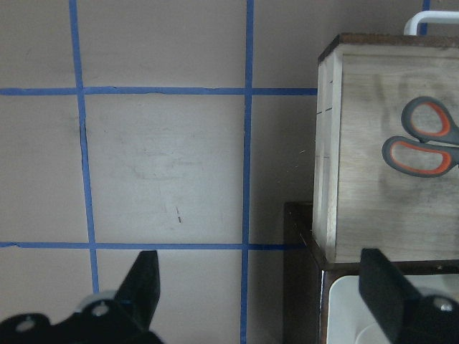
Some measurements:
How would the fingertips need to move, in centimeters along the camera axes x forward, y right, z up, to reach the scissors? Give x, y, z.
[21.6, 22.8, 8.0]
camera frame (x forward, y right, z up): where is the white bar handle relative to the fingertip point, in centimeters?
[17.5, 19.3, 19.3]
